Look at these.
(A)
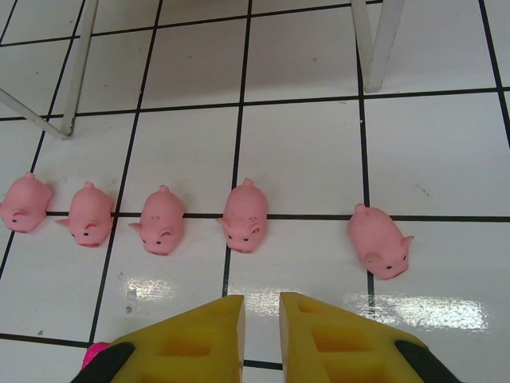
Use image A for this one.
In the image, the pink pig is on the left.
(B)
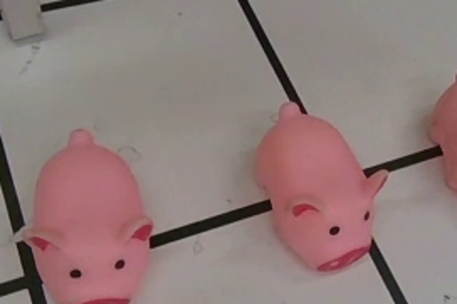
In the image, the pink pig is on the right.
